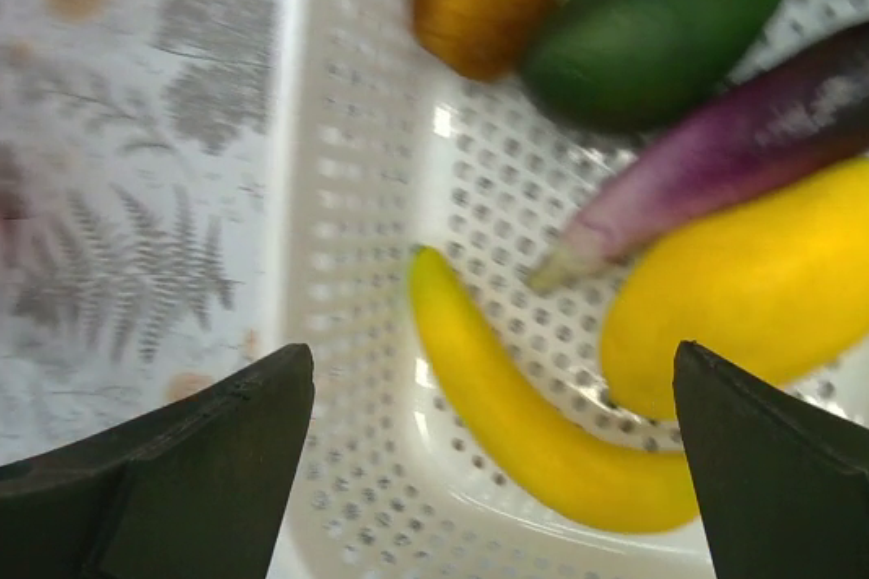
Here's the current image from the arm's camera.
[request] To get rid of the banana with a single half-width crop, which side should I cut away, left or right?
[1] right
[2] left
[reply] 1
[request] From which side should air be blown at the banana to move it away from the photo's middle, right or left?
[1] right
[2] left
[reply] 2
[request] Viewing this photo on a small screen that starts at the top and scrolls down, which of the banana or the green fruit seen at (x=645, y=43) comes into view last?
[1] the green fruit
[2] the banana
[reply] 2
